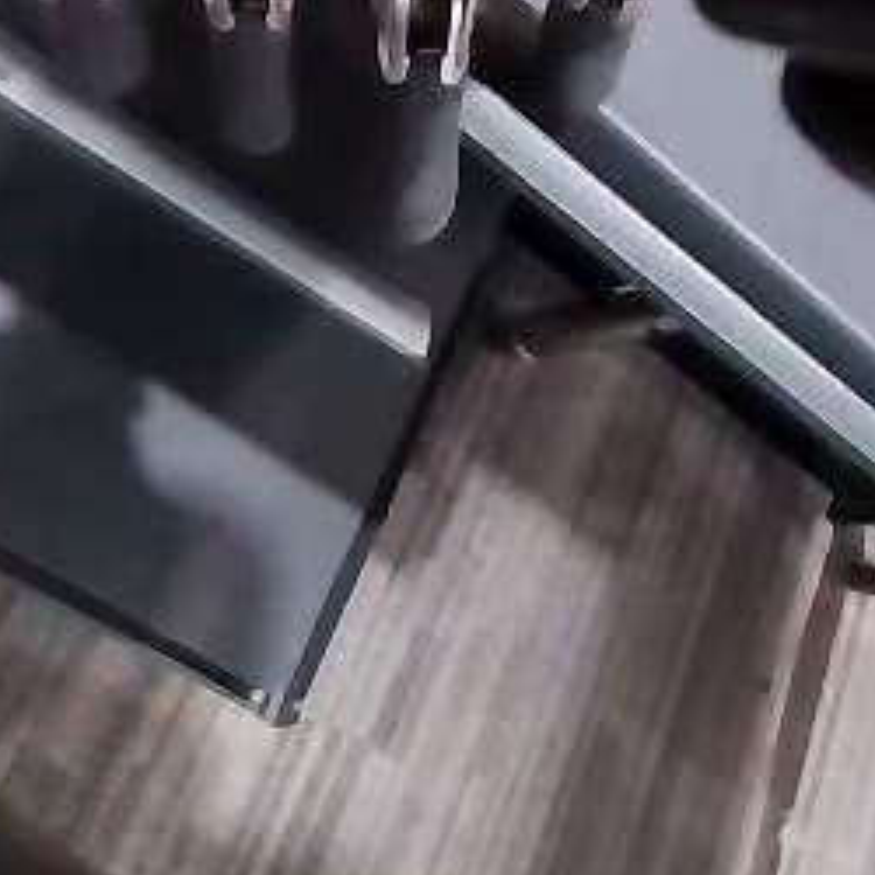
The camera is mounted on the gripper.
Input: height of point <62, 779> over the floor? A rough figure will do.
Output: 0 cm
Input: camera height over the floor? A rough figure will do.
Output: 63 cm
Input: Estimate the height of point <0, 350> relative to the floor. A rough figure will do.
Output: 15 cm
